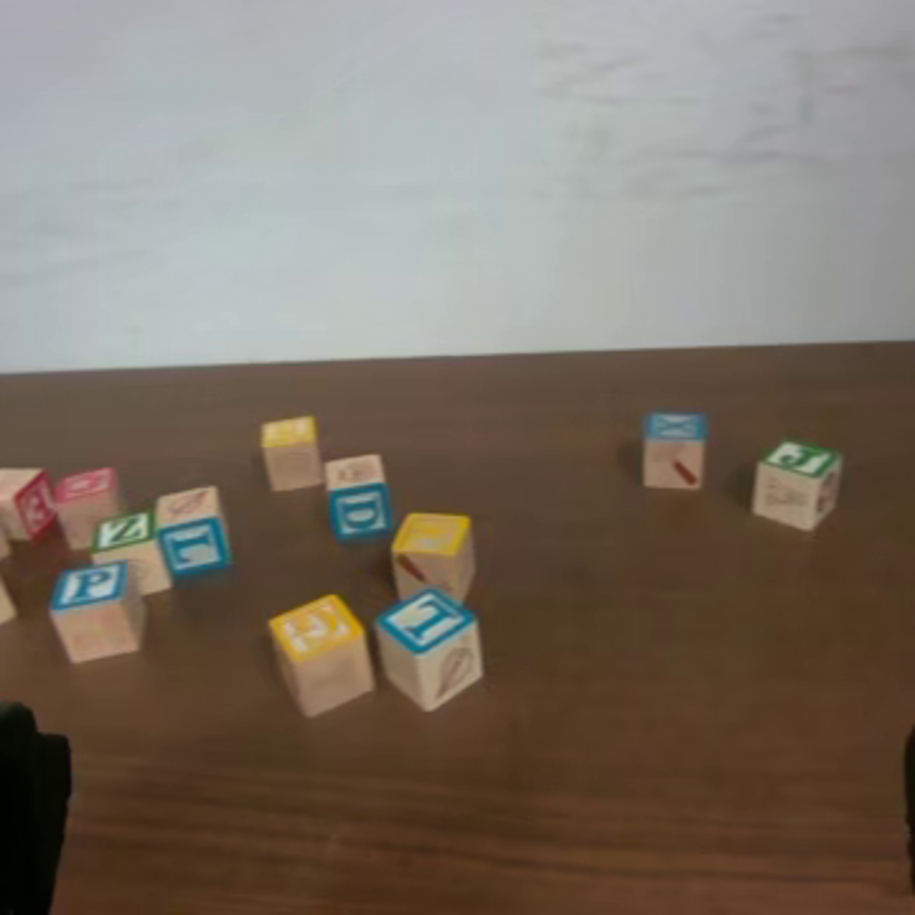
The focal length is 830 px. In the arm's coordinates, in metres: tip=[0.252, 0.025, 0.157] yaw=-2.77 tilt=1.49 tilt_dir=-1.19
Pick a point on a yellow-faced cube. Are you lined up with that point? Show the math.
Yellow-faced cube: at (318, 636)
Spot straight below the gripper: below the picture
Error right in the picture ~ -0.066 m
Error up in the picture ~ 0.185 m
Picture right, in the arm's axes = (cos(yaw), sin(yaw)) = (cos(-2.77), sin(-2.77)) = (-0.932, -0.363)
Picture up, in the arm's axes = (-sin(yaw), cos(yaw)) = (0.363, -0.932)
Move = error right * picture right + error up * picture up = -0.066 * (-0.932, -0.363) + 0.185 * (0.363, -0.932) = (0.129, -0.148) m
Goal = tip + move = (0.252, 0.025) + (0.129, -0.148) = (0.381, -0.123) m
Length of the move = sqrt(0.129**2 + (-0.148)**2) = 0.196 m
Lined up (within 0.02 m)? 0.196 >= 0.02, so no
